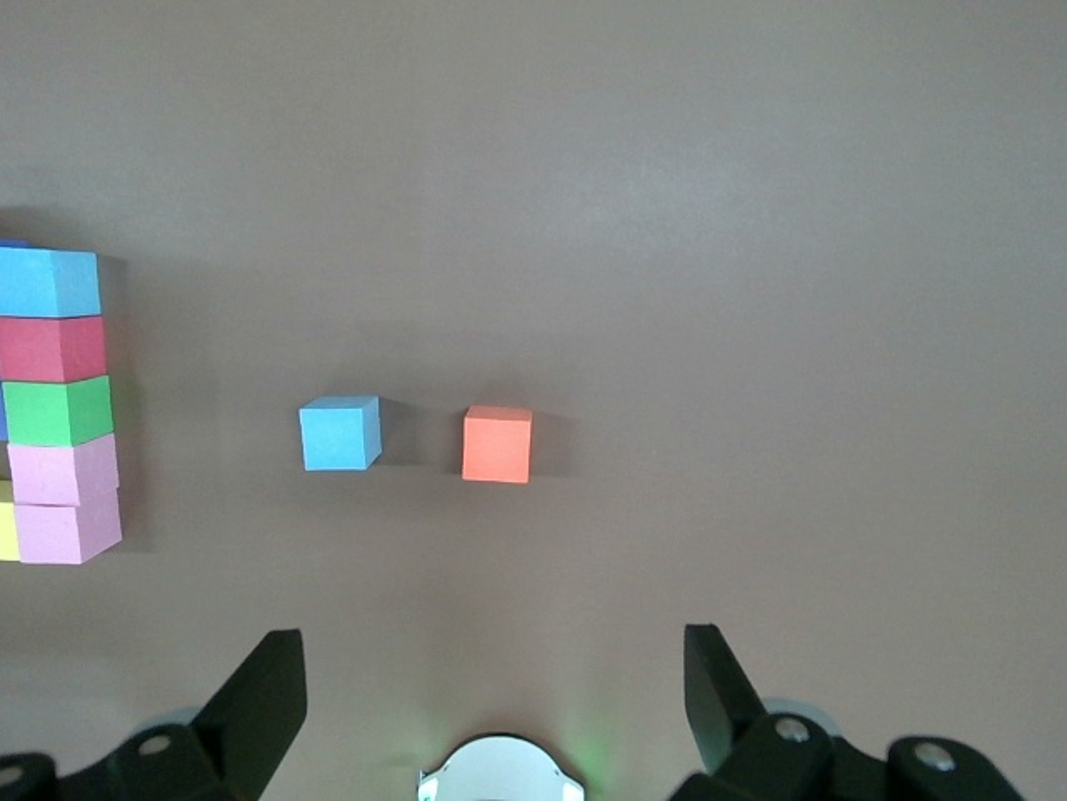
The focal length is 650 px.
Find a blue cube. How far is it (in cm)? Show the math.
Pixel: (339, 434)
Edge pixels: (301, 436), (381, 432)
Span in pixels = sqrt((381 - 301)**2 + (436 - 432)**2) = 80 px
Actual span ~ 7.4 cm
Distance from the camera = focal length * actual span / span in pixels = 650 * 7.4 / 80 = 60.1 cm
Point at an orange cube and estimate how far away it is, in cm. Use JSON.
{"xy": [499, 444], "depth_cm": 59.7}
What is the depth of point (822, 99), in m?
0.588
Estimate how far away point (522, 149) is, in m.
0.601
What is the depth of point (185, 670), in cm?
71.7
